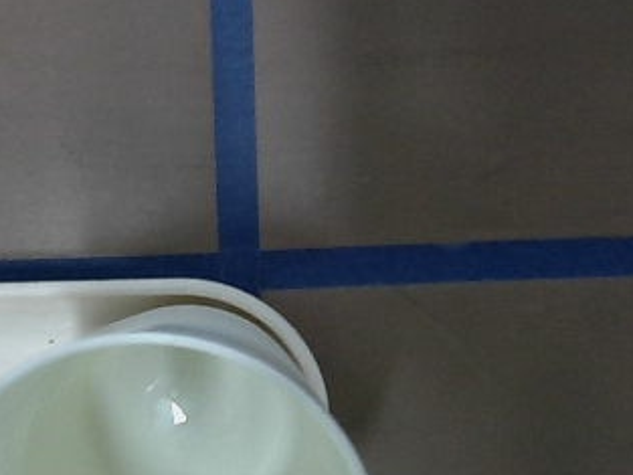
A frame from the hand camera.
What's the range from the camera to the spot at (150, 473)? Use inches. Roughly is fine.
9in
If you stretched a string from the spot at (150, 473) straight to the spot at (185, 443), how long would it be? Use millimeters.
12mm
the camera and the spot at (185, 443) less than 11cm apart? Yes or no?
no
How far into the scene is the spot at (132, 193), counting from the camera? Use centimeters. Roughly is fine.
23cm
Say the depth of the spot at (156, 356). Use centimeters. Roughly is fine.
23cm
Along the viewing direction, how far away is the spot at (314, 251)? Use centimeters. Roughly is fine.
23cm
